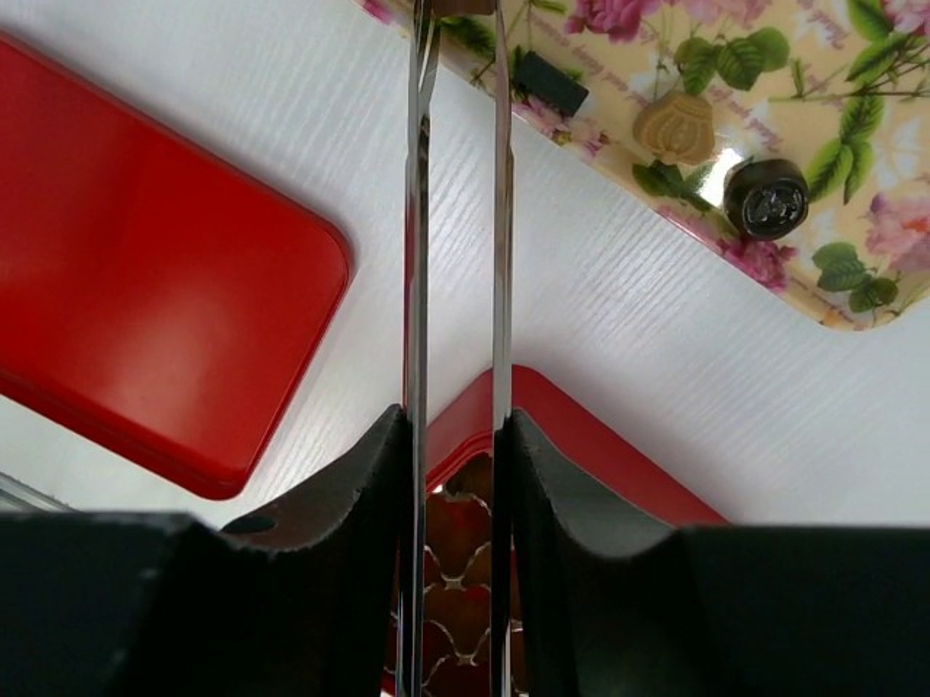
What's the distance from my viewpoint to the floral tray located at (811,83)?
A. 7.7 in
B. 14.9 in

A. 7.7 in

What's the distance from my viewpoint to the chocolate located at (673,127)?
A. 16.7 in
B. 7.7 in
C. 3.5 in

B. 7.7 in

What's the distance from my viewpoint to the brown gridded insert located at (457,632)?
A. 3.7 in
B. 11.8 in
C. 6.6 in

B. 11.8 in

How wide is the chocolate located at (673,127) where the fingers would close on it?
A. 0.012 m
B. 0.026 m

B. 0.026 m

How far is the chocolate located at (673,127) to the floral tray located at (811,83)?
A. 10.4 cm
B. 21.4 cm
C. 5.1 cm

C. 5.1 cm

